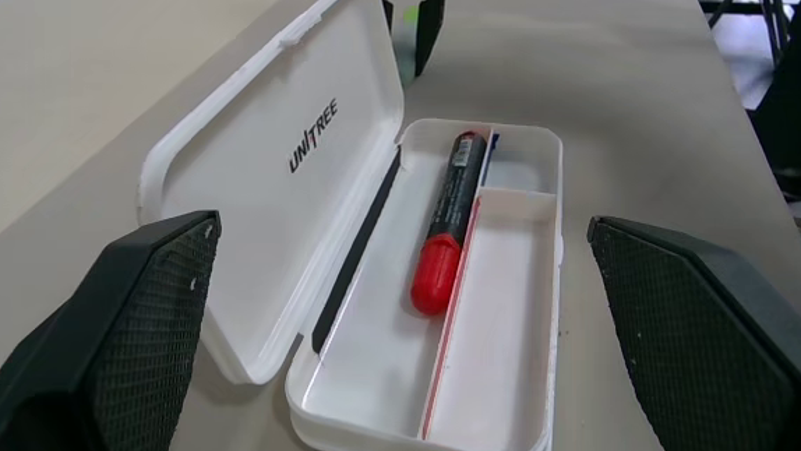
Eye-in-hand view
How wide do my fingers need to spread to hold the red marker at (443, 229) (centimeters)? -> ~1.5 cm
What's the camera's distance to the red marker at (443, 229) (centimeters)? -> ~22.5 cm
